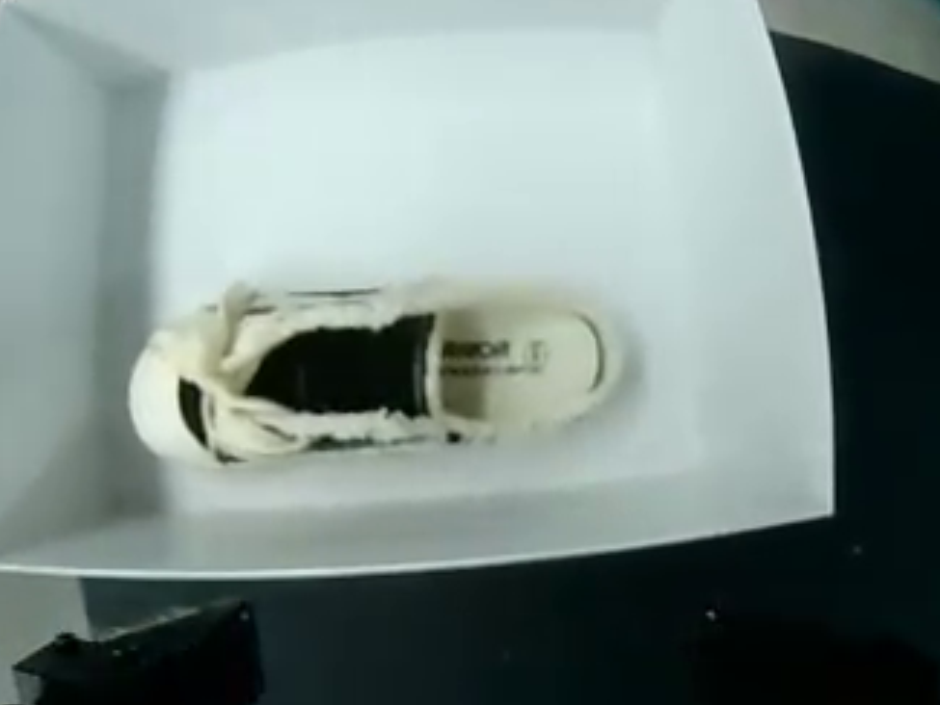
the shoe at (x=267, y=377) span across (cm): 6.7
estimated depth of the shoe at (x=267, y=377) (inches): 11.1
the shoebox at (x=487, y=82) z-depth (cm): 34.0
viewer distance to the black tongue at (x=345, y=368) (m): 0.278
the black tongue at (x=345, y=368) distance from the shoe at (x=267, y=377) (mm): 40
